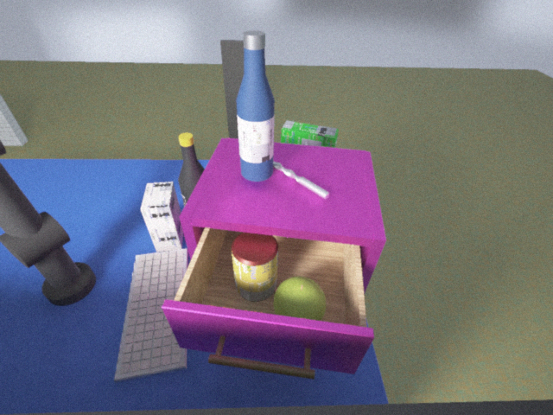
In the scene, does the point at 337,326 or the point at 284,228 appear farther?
the point at 284,228

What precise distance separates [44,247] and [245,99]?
0.49 m

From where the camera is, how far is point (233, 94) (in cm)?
250.0

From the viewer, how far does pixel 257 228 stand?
1.529ft

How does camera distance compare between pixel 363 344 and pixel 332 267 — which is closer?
pixel 363 344

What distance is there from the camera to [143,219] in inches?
35.08

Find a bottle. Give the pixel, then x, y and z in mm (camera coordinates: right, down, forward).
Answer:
(256, 111), at (-31, -145, 455)

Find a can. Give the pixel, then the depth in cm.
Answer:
[255, 265], 44.8 cm

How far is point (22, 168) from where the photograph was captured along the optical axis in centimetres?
106.2

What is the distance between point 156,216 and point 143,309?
0.695 ft

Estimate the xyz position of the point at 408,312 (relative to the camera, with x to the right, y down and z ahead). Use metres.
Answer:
(0.742, 0.591, 1.691)

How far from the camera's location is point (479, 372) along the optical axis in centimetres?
146.7

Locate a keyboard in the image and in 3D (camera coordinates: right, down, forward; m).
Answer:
(148, 319), at (-0.276, 0.240, 0.645)

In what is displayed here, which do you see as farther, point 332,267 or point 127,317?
point 127,317

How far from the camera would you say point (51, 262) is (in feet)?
2.02

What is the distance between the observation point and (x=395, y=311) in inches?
66.64

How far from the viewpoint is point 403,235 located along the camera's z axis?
212.6 cm

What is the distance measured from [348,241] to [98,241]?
2.306ft

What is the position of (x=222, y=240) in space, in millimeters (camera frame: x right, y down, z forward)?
(-110, 68, 611)

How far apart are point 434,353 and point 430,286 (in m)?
0.41
